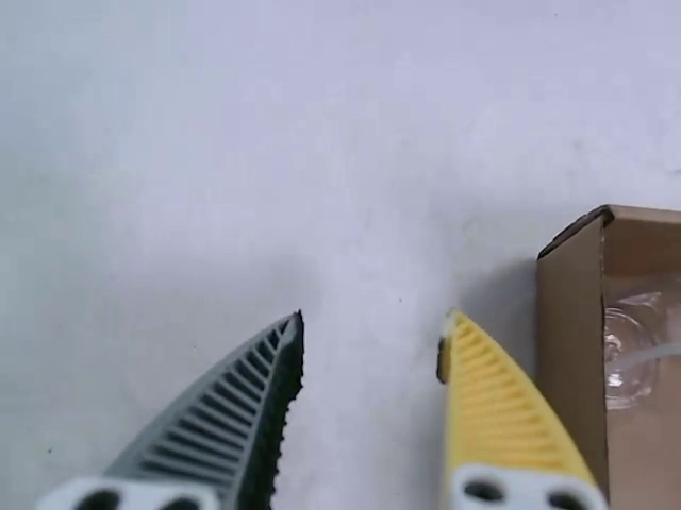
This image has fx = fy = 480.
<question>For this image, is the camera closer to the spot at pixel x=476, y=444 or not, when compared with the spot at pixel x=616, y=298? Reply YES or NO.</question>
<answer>YES</answer>
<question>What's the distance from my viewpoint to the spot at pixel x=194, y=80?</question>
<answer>Estimated at 21.6 cm.</answer>
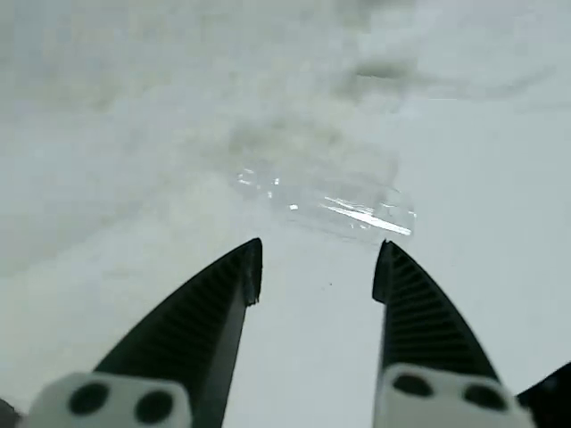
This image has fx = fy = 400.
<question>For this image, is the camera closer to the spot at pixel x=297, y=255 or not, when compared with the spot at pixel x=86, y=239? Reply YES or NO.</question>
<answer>NO</answer>
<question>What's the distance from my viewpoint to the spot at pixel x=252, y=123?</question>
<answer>Estimated at 24.0 cm.</answer>
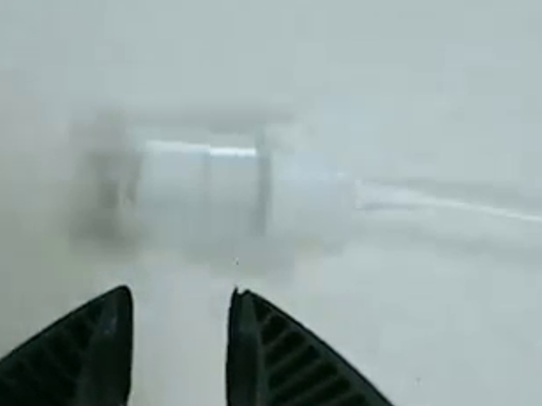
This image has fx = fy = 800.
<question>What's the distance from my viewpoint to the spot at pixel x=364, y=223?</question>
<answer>Estimated at 18.7 cm.</answer>
